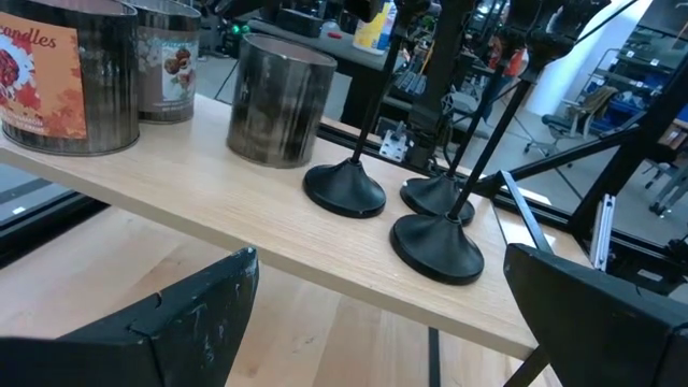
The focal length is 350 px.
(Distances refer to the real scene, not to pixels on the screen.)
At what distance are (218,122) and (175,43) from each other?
0.079 m

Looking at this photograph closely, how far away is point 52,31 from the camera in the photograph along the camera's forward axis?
0.183 metres

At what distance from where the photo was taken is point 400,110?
105.2cm

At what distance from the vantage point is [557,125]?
4.920 meters

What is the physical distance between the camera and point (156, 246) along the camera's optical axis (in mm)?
372

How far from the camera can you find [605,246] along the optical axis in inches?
25.90

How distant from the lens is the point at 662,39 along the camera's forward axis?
3.994 metres

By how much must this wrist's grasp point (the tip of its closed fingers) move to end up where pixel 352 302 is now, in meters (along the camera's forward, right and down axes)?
(0.275, -0.004, 0.097)

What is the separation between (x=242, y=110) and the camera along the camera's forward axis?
10.39 inches

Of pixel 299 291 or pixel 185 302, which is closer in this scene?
pixel 185 302

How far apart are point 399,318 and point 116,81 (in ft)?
1.099

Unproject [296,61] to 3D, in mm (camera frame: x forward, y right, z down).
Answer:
(243, -35, -95)

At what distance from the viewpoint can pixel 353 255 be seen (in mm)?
215

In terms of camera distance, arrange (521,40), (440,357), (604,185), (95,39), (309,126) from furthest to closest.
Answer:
1. (604,185)
2. (440,357)
3. (309,126)
4. (521,40)
5. (95,39)

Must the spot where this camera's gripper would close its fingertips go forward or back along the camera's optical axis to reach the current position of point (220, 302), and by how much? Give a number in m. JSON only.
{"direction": "back", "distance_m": 0.027}

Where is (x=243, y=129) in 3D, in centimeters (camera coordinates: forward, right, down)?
(26.9, -8.0, -5.2)

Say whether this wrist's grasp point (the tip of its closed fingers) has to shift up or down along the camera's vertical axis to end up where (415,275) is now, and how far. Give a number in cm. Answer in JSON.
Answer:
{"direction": "down", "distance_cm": 3.0}

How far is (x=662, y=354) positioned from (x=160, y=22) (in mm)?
314

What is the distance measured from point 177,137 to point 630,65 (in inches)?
220.81

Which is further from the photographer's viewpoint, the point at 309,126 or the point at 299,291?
the point at 299,291

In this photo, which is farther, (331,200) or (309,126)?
(309,126)

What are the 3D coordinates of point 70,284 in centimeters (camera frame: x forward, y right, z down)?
(30.5, -24.5, 7.7)

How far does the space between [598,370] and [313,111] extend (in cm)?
24.1

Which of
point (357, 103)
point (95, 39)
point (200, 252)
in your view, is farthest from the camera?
point (357, 103)

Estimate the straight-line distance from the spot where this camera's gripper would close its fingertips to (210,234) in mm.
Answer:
127

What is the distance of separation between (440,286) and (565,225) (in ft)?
2.159

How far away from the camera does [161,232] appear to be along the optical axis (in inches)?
15.41
